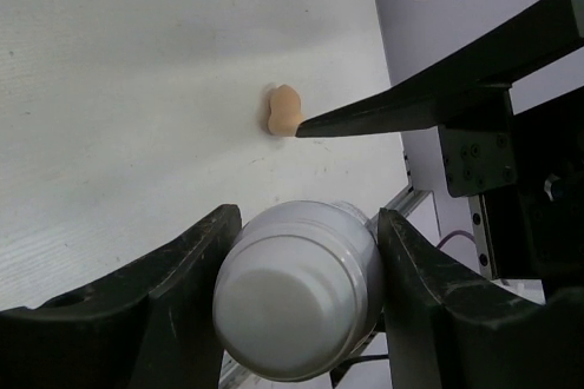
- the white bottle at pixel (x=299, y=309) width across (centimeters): 4.0
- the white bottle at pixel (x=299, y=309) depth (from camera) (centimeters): 9.8
